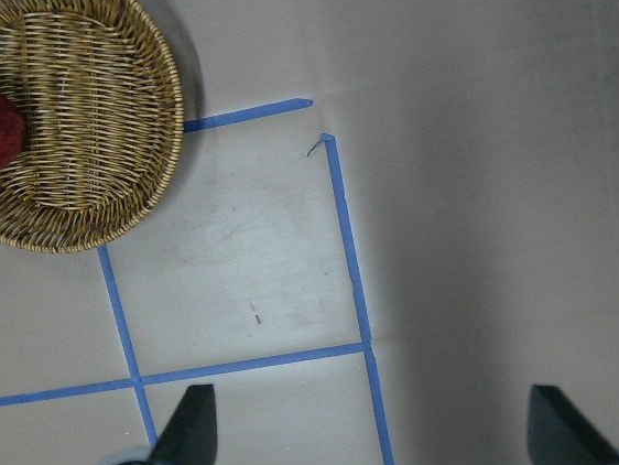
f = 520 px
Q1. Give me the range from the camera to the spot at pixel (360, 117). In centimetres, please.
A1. 45.6 cm

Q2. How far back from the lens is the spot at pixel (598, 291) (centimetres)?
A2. 46.9 cm

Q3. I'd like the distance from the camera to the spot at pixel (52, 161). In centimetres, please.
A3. 48.1 cm

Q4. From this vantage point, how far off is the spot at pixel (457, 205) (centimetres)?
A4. 46.4 cm

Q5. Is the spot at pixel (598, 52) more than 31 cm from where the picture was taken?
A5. yes

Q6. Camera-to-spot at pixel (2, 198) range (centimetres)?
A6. 48.1 cm

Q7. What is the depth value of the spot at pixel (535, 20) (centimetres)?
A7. 42.6 cm

